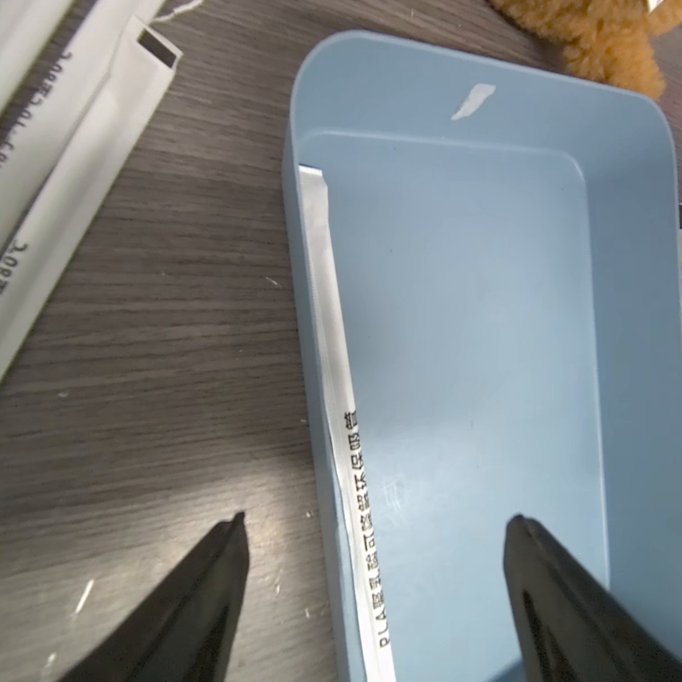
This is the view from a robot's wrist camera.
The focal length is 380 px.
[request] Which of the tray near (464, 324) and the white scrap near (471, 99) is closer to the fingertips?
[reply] tray
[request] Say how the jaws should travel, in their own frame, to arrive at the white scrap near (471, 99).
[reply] right by 39 mm, then up by 96 mm, then forward by 101 mm
